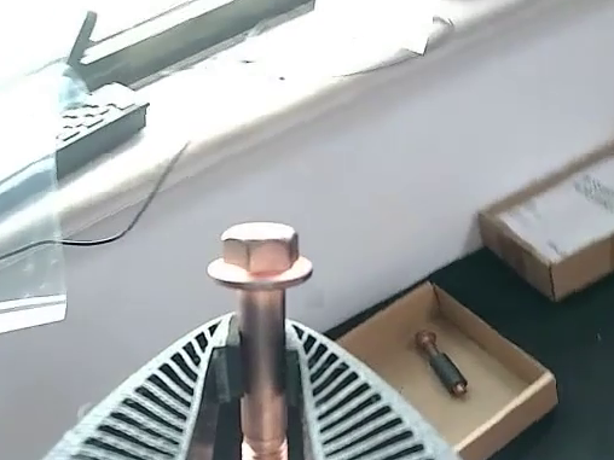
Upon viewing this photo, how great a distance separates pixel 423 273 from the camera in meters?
0.601

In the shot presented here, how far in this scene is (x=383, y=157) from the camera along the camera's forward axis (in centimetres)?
50.5

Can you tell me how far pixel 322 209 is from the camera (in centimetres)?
50.1

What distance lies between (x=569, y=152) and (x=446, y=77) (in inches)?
8.11

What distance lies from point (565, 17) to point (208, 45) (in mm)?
330

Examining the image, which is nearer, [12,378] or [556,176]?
[12,378]

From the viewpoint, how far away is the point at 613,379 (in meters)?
0.475

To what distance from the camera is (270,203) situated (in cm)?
47.4

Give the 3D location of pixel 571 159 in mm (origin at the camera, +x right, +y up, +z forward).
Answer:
(290, 77, 615)

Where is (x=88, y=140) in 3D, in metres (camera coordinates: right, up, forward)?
(-0.154, 0.063, 0.387)

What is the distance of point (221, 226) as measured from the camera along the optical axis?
0.463 metres

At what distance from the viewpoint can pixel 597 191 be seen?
0.594 metres

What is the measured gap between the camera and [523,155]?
580 mm

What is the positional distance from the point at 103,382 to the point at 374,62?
0.364 m

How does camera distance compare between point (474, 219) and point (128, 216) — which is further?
point (474, 219)

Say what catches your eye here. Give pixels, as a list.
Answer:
- bolt (261, 262)

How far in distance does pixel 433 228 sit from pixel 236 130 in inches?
10.11
